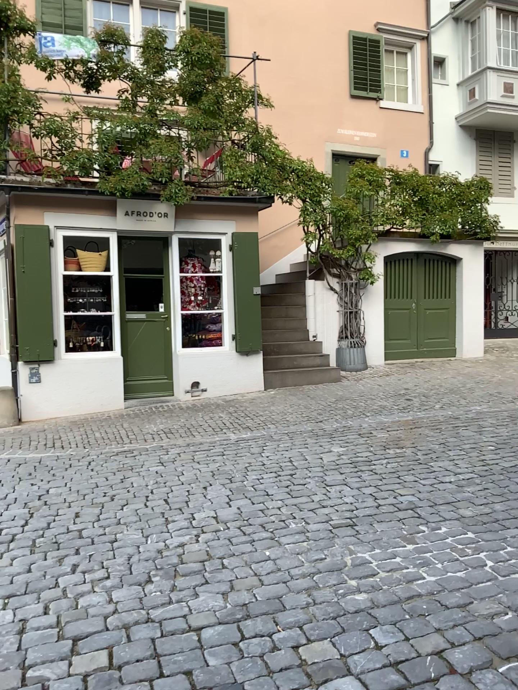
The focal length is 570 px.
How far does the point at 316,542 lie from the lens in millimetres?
3227

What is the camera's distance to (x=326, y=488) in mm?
4141

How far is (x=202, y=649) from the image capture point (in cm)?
229

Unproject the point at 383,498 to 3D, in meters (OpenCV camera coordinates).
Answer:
(0.83, 1.06, 3.88)

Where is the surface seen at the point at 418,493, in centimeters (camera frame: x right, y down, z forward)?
(109, 104, 396)

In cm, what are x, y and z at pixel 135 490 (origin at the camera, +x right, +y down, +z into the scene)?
(-93, 109, 424)

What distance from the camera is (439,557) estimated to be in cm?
297

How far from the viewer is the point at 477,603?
253 cm

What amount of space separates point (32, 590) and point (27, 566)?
0.29m

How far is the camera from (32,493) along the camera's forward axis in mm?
4254

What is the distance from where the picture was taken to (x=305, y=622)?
244 centimetres

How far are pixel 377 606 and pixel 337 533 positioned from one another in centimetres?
79

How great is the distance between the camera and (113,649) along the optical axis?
232cm

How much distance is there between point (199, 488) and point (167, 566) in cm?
125

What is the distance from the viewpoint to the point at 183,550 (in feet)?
10.5
